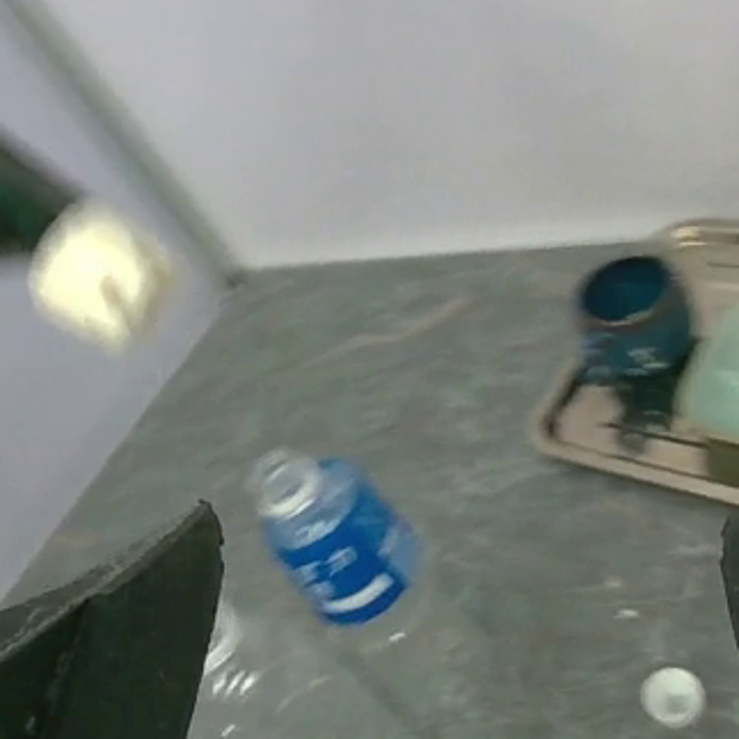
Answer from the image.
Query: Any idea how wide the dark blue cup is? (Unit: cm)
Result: 7.9
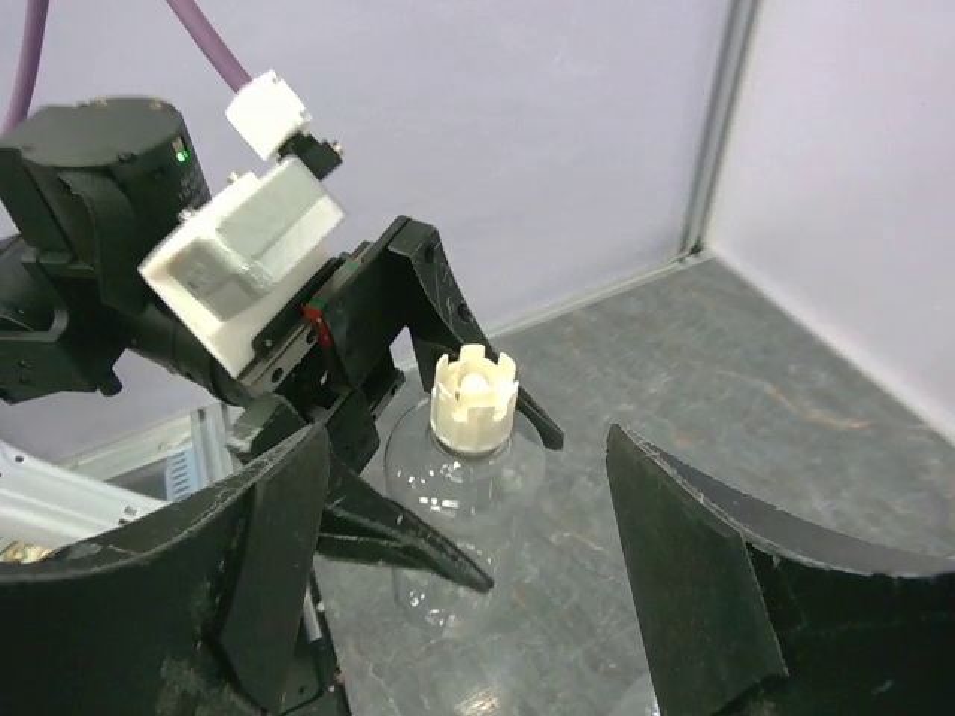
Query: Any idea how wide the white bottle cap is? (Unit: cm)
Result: 3.0
